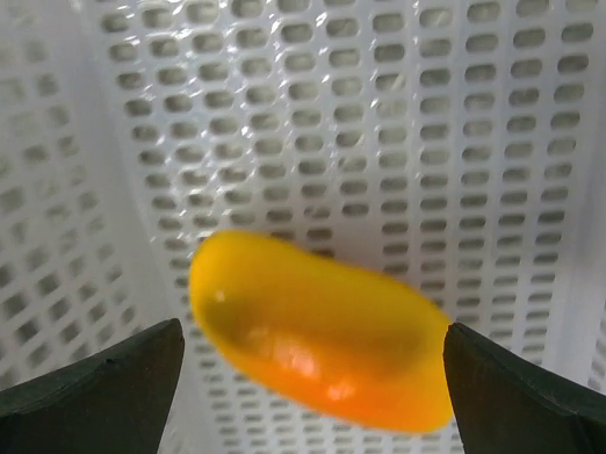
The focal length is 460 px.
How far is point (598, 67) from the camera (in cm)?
15.7
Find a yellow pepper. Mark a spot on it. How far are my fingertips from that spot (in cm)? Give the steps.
Where the fingertips would meet: at (309, 333), depth ≈ 14.9 cm
Yellow pepper: at (333, 336), depth ≈ 15.8 cm
Forward = object depth - fingertip depth = 15.8 - 14.9 = 0.9 cm
Right of the fingertips ≈ 0.8 cm
Down from the fingertips ≈ 0.2 cm
Distance = sqrt(forward^2 + right^2 + down^2) = sqrt(0.9^2 + 0.8^2 + 0.2^2) = 1.2 cm
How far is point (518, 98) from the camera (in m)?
0.164
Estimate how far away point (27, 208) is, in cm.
15.0
